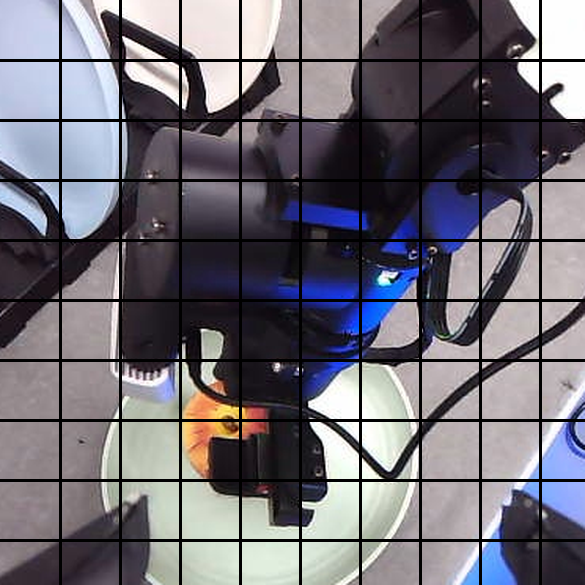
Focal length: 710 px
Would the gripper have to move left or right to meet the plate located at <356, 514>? Right.
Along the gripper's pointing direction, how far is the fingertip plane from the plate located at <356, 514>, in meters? 0.268 m.
